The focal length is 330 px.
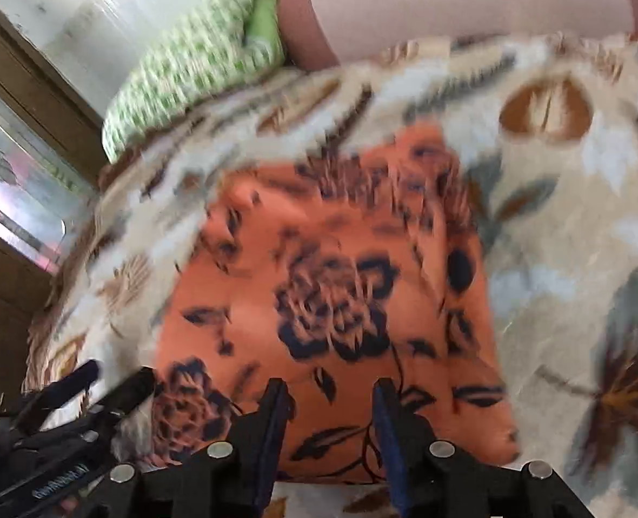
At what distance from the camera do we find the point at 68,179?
0.897 meters

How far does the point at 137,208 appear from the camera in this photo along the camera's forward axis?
1.823 ft

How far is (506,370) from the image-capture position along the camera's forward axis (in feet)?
0.557

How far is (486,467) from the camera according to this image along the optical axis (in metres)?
0.064

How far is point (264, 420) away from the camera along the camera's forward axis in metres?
0.089

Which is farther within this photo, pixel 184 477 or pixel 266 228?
pixel 266 228

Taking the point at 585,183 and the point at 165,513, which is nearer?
the point at 165,513

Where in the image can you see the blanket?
(617, 241)

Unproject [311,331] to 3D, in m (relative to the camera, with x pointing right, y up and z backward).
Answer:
(-0.004, -0.041, -0.183)

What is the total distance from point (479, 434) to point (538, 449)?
0.061m

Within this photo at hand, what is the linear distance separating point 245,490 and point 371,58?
0.633m

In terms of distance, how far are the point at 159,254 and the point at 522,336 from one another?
0.417 m

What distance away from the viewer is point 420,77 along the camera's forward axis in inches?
16.01

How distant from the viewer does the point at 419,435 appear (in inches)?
3.10

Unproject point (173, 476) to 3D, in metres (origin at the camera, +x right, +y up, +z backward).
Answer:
(-0.037, -0.053, -0.064)

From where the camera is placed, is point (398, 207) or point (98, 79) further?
point (98, 79)

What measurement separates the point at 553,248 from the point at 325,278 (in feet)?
0.558

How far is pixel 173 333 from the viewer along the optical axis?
0.219m
